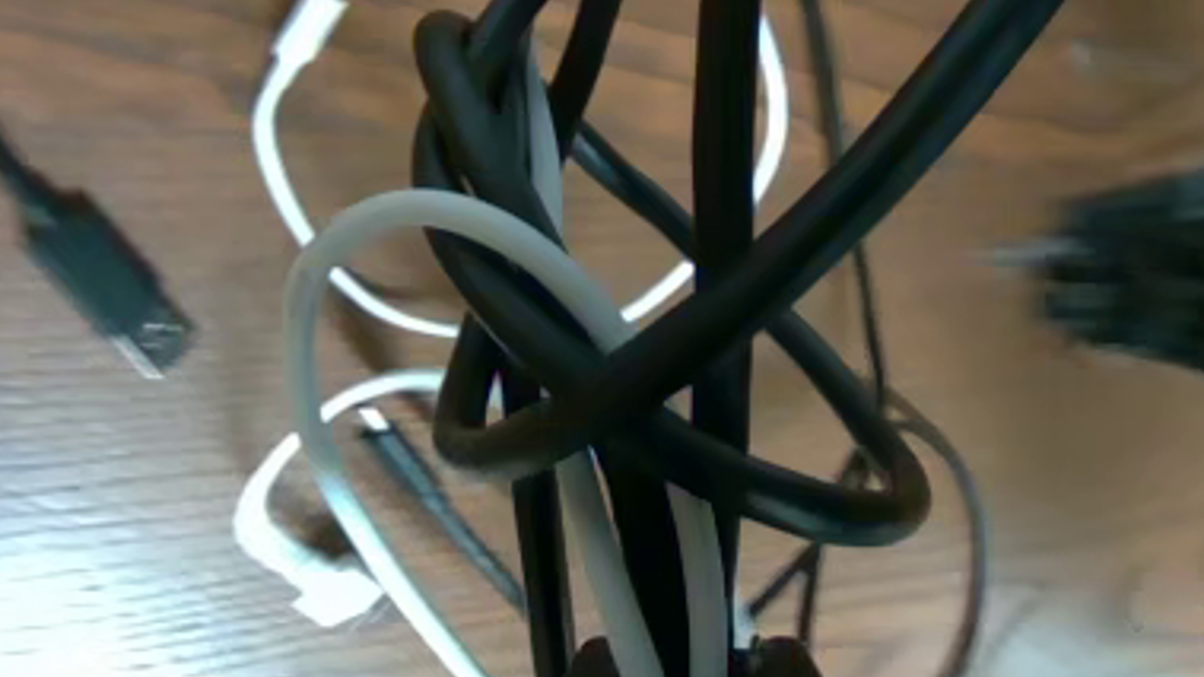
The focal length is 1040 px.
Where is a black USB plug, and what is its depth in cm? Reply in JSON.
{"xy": [77, 246], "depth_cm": 22.6}
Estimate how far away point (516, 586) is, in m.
0.299
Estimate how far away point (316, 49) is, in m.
0.248
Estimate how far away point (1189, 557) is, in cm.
50.8
